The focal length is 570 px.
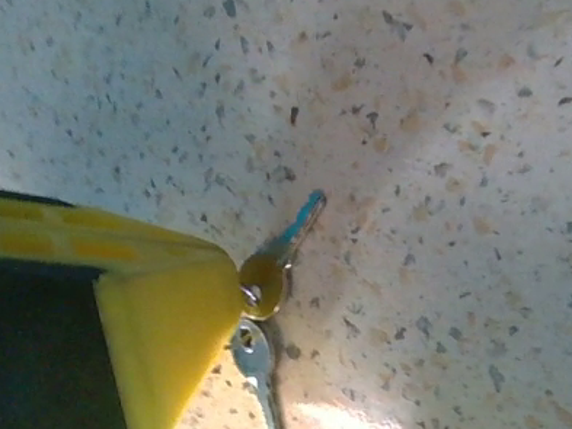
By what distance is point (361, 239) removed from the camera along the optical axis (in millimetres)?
108

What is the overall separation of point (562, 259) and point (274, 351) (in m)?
0.061

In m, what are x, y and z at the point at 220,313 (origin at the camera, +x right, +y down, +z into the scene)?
(-0.012, 0.019, 0.108)

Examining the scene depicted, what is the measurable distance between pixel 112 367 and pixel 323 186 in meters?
0.052

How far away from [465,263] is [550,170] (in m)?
0.020

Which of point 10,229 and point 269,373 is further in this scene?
point 269,373

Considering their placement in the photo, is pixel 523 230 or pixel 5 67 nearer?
pixel 523 230

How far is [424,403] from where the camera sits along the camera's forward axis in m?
0.100

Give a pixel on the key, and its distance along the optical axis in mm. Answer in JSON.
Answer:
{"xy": [280, 255], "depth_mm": 119}

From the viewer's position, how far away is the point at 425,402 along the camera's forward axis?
100 millimetres

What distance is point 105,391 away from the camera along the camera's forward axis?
0.084 m

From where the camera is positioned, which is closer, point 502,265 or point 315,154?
point 502,265

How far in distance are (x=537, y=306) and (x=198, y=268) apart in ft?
0.188

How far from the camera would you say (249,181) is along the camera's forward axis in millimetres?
124

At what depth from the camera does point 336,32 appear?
11.1 centimetres

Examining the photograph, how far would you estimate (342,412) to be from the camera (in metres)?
0.111

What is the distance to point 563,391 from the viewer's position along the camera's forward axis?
0.282 ft

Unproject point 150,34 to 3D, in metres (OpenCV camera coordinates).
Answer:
(-0.032, -0.043, 0.142)
